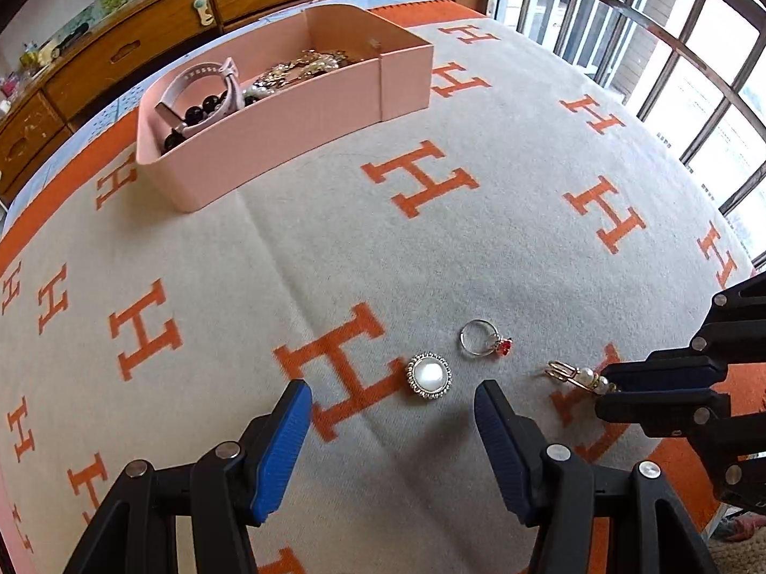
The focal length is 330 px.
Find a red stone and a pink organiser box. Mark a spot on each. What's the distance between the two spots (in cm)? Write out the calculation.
Red stone: pixel (481, 339), depth ≈ 13.7 cm
Pink organiser box: pixel (284, 122), depth ≈ 15.0 cm
Difference across the image ≈ 14.6 cm
Depth difference = 15.0 − 13.7 = 1.3 cm
Total distance = √(difference across the image² + depth difference²) = √(14.6² + 1.3²) = 14.7 cm
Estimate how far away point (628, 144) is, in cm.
18.6
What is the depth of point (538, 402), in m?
0.13
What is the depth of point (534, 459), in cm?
7.2
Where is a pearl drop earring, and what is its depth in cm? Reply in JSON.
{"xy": [577, 374], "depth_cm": 12.4}
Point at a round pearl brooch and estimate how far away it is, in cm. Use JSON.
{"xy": [429, 375], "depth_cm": 12.9}
